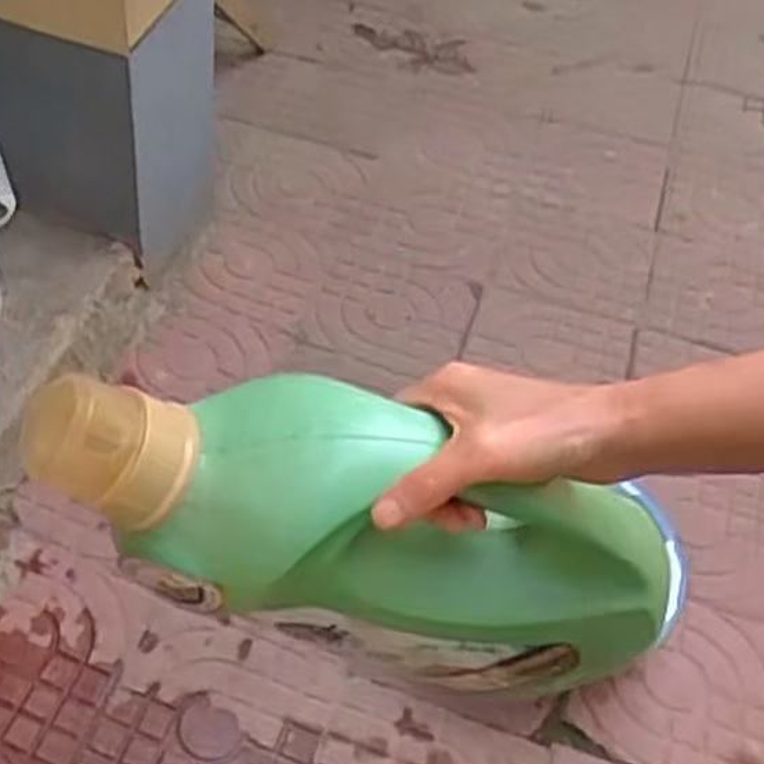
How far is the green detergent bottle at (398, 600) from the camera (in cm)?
51.9
